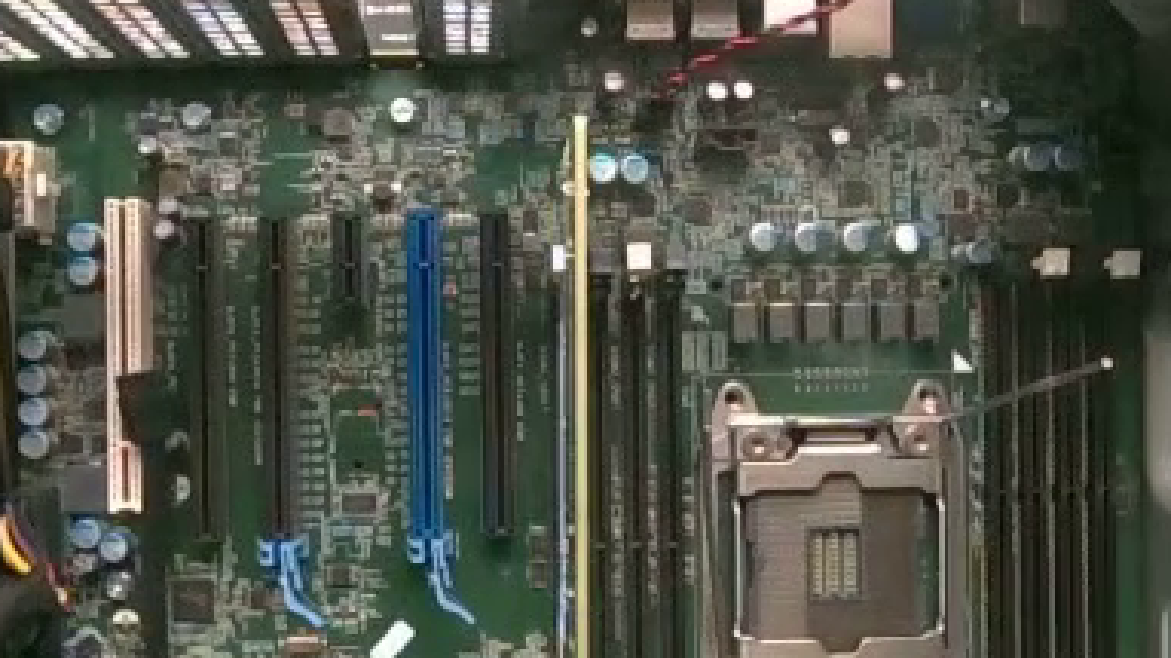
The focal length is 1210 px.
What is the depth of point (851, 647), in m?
0.341
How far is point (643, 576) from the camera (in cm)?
34.0
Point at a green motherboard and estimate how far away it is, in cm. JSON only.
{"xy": [814, 221], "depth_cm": 34.4}
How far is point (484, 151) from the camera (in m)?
0.342
